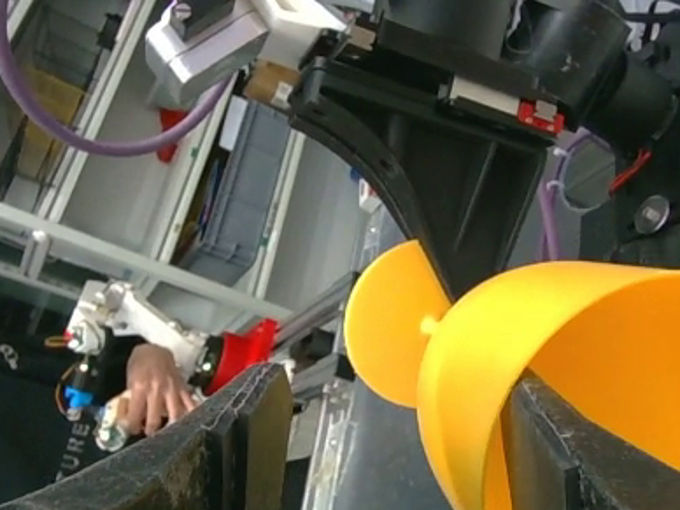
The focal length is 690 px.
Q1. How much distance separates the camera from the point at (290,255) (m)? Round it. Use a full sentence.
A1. Seen from the camera, the point at (290,255) lies at a depth of 2.43 m.

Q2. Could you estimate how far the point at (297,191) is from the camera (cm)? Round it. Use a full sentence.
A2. The point at (297,191) lies at roughly 255 cm from the camera.

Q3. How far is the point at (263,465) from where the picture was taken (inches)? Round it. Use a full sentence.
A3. The camera sees the point at (263,465) at a depth of 5 in.

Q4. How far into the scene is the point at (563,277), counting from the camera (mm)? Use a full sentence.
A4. The distance between the lens and the point at (563,277) is 159 mm.

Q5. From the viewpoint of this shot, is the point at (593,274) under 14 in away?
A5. Yep.

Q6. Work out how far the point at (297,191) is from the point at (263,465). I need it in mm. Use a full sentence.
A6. In the real scene, the point at (297,191) and the point at (263,465) are separated by 2443 mm, point to point.

